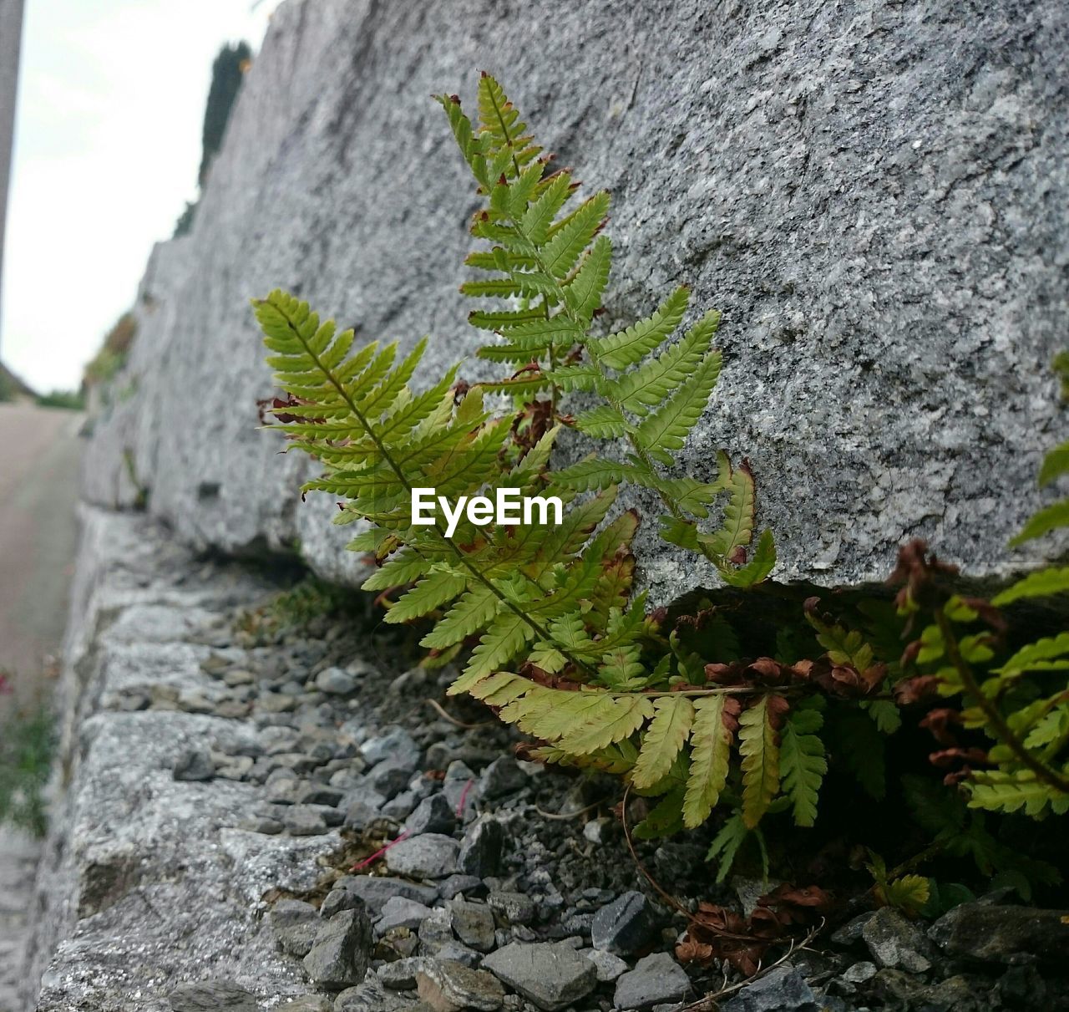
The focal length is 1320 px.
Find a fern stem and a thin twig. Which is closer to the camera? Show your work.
Fern stem: pixel (407, 485), depth ≈ 41.3 cm
Thin twig: pixel (659, 886), depth ≈ 45.4 cm
Depths: 41.3 < 45.4
Answer: fern stem
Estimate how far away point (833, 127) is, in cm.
43.8
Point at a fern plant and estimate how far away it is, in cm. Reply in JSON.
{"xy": [586, 561], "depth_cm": 43.1}
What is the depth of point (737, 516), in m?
0.434
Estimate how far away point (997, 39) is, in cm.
40.3
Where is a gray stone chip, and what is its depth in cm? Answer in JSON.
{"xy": [651, 984], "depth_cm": 41.1}
